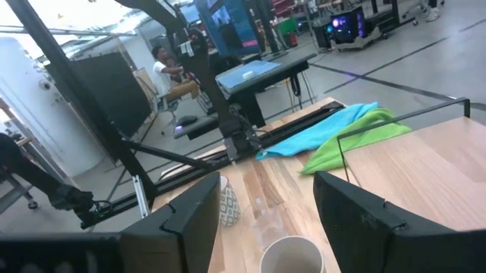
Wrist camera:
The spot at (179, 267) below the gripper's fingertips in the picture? yes
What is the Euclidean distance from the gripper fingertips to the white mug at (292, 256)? 299 mm
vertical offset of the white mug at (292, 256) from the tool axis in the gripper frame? down: 232 mm
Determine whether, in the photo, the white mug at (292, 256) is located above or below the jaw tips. below
